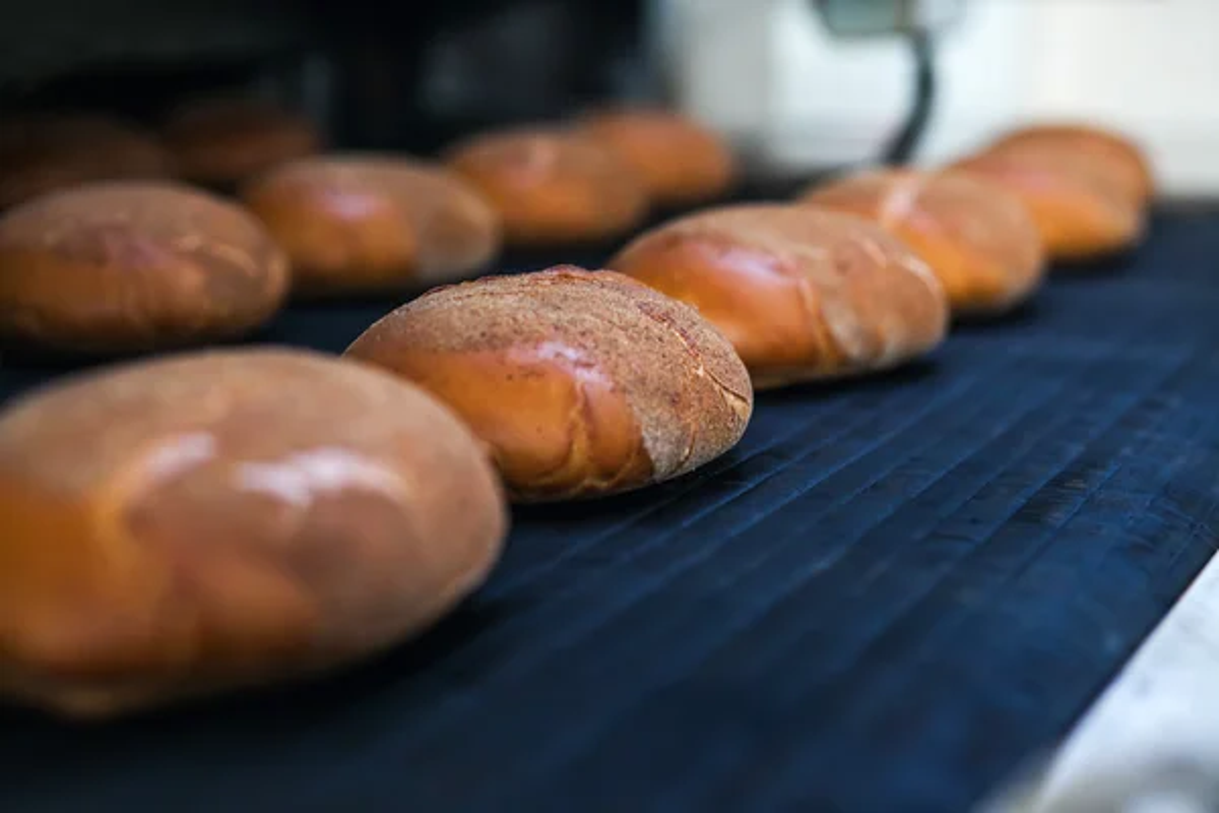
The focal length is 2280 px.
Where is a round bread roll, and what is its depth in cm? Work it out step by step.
Pixel: (571, 377)
Opposite edges: (368, 332), (746, 417)
Apparent size = sqrt((746 - 368)^2 + (417 - 332)^2) = 387 px
True size: about 18.5 cm
Depth = focal length * true size / apparent size = 2280 * 18.5 / 387 = 109.0 cm
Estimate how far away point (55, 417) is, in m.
0.892
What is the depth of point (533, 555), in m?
1.025
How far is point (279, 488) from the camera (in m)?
0.878
